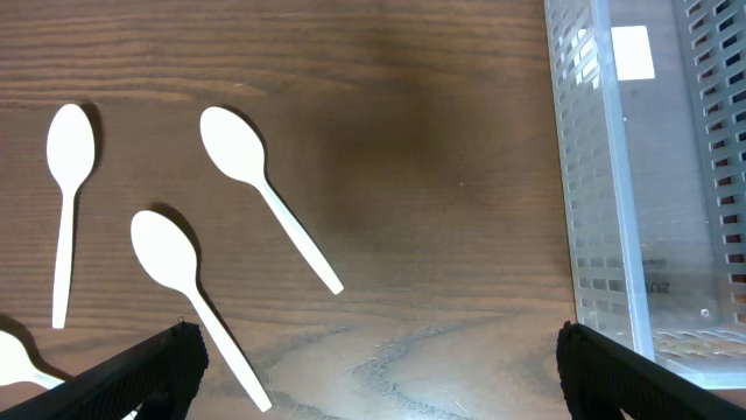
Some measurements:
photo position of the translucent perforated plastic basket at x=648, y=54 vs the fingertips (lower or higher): Higher
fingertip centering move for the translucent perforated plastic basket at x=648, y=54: Right 0.215m; up 0.053m
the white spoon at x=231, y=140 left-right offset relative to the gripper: Left 0.112m
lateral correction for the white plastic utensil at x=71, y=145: Left
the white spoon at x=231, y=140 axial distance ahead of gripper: 0.216m
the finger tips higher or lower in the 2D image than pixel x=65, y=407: Higher
